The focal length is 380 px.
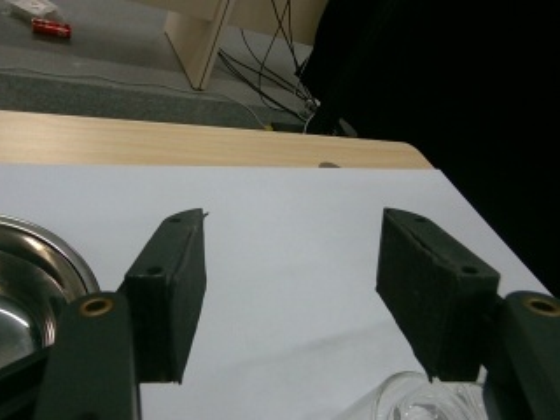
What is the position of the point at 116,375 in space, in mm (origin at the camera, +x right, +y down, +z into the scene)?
(-22, 23, 51)

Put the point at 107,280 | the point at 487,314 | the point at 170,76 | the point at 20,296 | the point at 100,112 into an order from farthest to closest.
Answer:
the point at 170,76
the point at 100,112
the point at 107,280
the point at 20,296
the point at 487,314

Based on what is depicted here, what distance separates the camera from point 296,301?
320 mm

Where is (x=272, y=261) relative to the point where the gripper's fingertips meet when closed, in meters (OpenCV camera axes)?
(-0.011, 0.038, 0.225)

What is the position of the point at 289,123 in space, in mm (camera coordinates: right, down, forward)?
(48, -448, 1966)

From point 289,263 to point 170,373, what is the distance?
10.88 inches

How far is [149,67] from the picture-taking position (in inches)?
70.03

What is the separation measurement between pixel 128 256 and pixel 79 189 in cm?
7.4

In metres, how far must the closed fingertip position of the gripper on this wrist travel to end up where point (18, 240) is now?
0.178

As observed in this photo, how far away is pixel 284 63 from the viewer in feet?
7.981

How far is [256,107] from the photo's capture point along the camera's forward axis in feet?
6.371

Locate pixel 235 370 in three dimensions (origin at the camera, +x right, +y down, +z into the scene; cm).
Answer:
(-3.1, 11.0, 25.8)

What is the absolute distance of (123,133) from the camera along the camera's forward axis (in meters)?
0.398

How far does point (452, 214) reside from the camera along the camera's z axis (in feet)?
1.785

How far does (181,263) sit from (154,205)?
0.264 m

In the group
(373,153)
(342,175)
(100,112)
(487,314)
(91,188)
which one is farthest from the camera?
(100,112)

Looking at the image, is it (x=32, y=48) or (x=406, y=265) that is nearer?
(x=406, y=265)

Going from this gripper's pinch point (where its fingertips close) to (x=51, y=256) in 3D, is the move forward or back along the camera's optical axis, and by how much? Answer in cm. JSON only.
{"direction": "forward", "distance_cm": 9.3}

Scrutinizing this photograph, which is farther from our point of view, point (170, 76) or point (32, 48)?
point (170, 76)

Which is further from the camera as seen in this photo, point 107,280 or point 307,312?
point 307,312

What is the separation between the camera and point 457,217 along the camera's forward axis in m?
0.543

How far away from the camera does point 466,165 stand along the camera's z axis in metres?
1.323

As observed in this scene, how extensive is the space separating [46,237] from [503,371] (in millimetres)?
222

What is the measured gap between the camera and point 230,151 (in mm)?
458

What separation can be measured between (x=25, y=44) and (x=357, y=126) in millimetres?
1440

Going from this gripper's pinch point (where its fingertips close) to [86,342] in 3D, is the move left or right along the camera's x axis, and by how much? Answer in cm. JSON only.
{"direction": "left", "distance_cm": 3.4}
